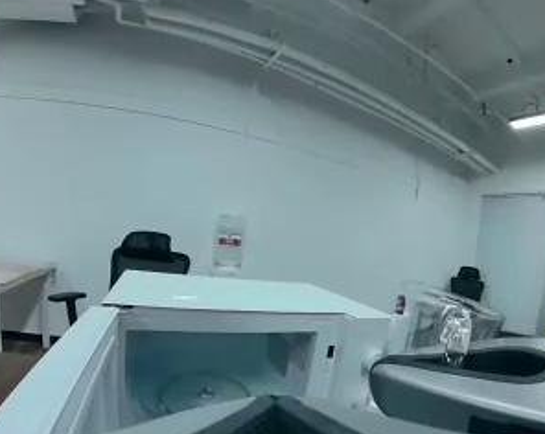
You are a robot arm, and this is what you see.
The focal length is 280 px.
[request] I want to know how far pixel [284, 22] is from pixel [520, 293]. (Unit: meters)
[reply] 4.38 m
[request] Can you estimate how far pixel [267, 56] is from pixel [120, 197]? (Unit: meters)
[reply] 1.72 m
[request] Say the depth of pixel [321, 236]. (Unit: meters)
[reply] 2.88 m
